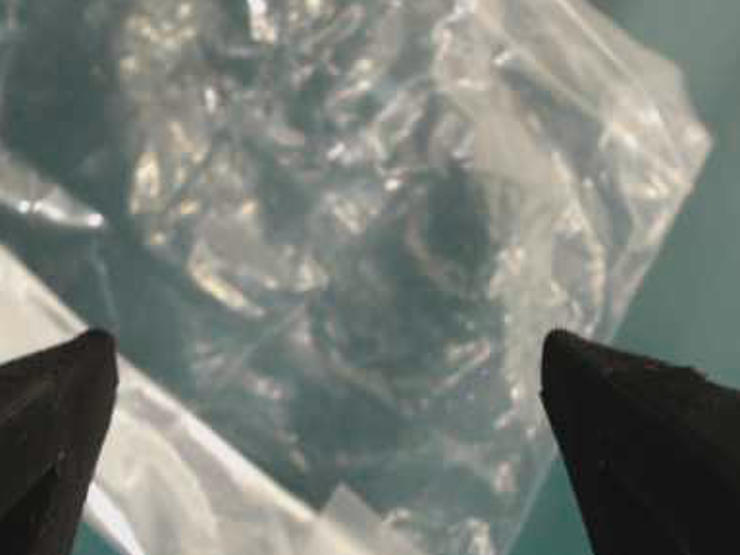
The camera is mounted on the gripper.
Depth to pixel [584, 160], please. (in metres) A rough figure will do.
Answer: 0.34
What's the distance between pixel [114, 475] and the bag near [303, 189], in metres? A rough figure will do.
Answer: 0.08
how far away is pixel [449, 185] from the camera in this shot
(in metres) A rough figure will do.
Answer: 0.31
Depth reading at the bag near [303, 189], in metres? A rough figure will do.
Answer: 0.29
